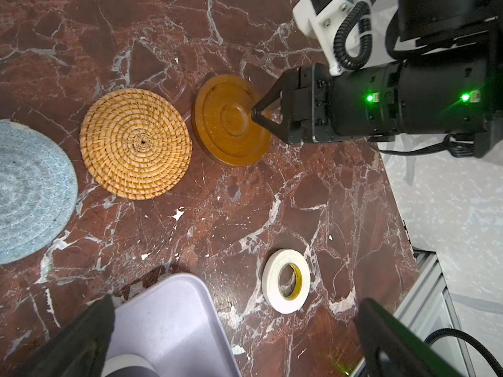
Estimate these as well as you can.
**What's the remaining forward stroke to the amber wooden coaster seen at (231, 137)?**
23.2cm

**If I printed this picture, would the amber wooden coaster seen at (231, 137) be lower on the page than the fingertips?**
no

